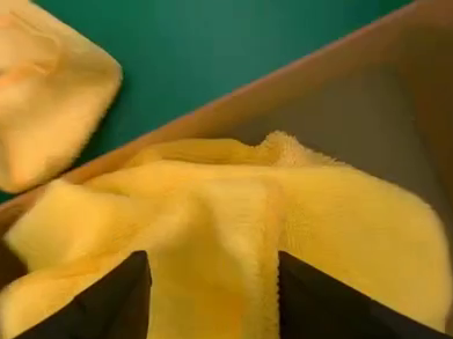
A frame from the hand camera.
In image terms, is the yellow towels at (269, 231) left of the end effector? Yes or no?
no
